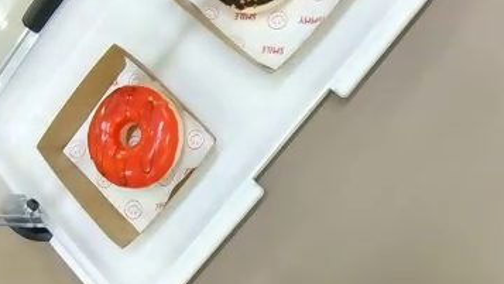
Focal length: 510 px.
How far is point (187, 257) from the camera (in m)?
0.435
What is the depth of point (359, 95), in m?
0.418
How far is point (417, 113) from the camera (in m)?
0.403
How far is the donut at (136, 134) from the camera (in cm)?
45.1
